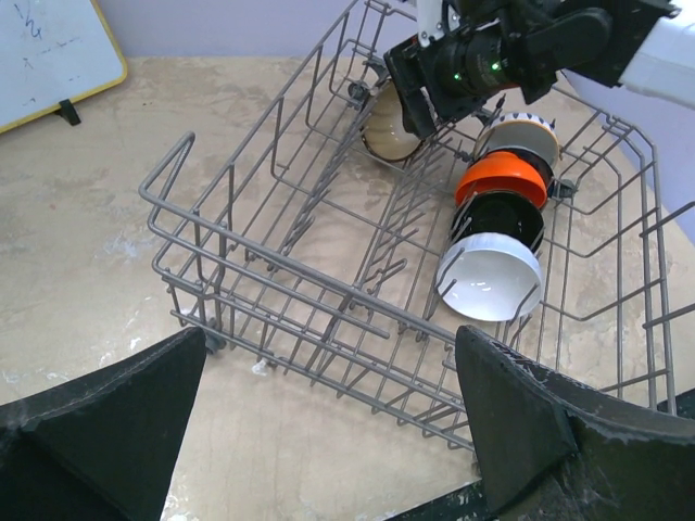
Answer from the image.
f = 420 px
dist the rack @ 247,290 to the orange bowl @ 501,170:
337 mm
range to the white bowl @ 495,271:
484 mm
depth at the rack @ 247,290:
499 mm
